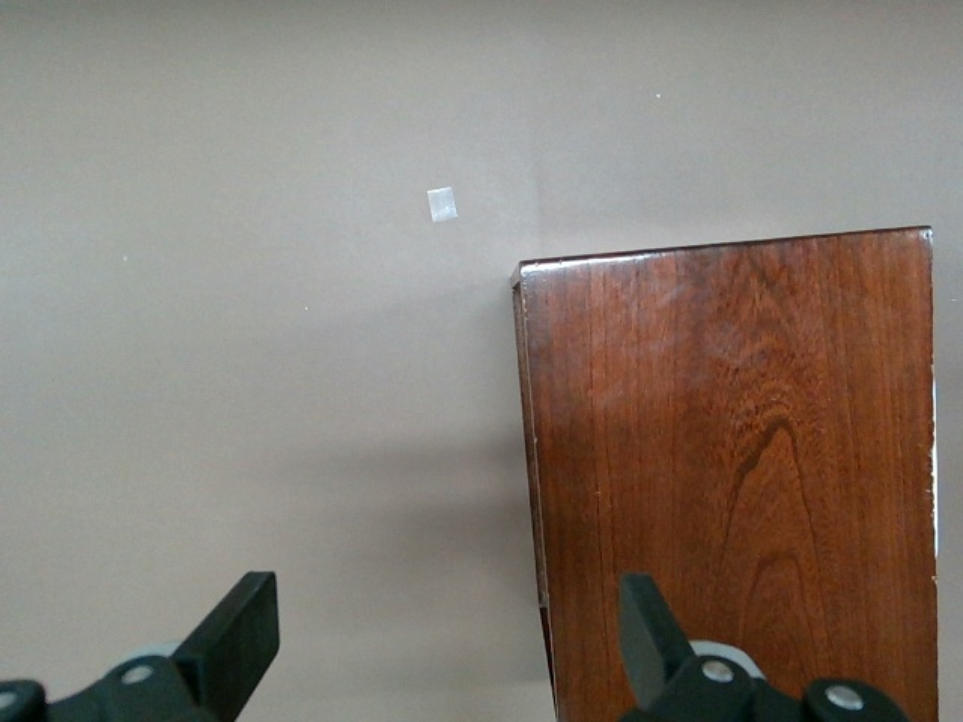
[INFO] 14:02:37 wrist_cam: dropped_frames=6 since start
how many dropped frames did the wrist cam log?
The log shows 6 dropped frames since start.

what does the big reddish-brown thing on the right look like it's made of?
It looks like wood with a glossy varnish.

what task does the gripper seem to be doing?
Can't tell for sure, but the open gripper is by a brown box-like object, so it may be about to interact with it.

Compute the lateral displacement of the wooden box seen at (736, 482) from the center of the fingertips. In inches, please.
The lateral shift required before the jaws line up with the wooden box seen at (736, 482) is 6.8 inches right.

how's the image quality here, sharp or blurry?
Fairly sharp, slightly grainy

